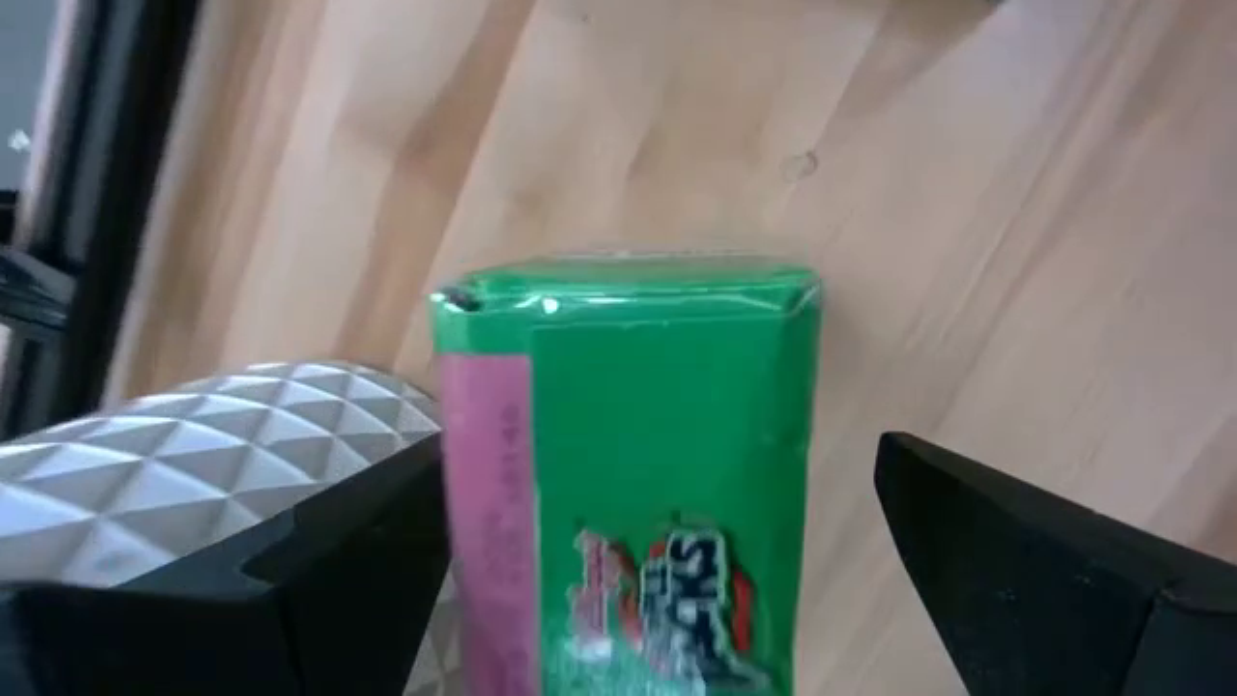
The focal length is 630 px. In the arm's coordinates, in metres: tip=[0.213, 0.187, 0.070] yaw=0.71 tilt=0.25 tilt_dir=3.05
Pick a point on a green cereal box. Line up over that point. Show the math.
Green cereal box: at (638, 482)
Going straight down, the gripper lands at: (680, 461)
Gap right in the image ≈ -0.001 m
Gap up in the image ≈ 0.013 m, ignoring height (the point only appears below the landing spot because of the viewpoint)
Image right, in the arm's axes = (cos(yaw), sin(yaw)) = (cos(0.71), sin(0.71)) = (0.758, 0.652)
Image up, in the arm's axes = (-sin(yaw), cos(yaw)) = (-0.652, 0.758)
Move = gap right × image right + gap up × image up = -0.001 × (0.758, 0.652) + 0.013 × (-0.652, 0.758) = (-0.009, 0.009) m
Goal = tip + move = (0.213, 0.187) + (-0.009, 0.009) = (0.204, 0.196) m
Distance to move = √((-0.009)² + 0.009²) = 0.013 m
Already lined up (within 0.02 m)? 0.013 < 0.02, so yes
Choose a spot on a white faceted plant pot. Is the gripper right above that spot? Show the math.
White faceted plant pot: at (194, 464)
Going straight down, the gripper lands at: (680, 461)
Gap right in the image ≈ -0.100 m
Gap up in the image ≈ -0.006 m
Image right, in the arm's axes = (cos(yaw), sin(yaw)) = (cos(0.71), sin(0.71)) = (0.758, 0.652)
Image up, in the arm's axes = (-sin(yaw), cos(yaw)) = (-0.652, 0.758)
Move = gap right × image right + gap up × image up = -0.100 × (0.758, 0.652) + (-0.006) × (-0.652, 0.758) = (-0.072, -0.070) m
Goal = tip + move = (0.213, 0.187) + (-0.072, -0.070) = (0.141, 0.117) m
Distance to move = √((-0.072)² + (-0.070)²) = 0.100 m
Lined up (within 0.02 m)? 0.100 ≥ 0.02, so no
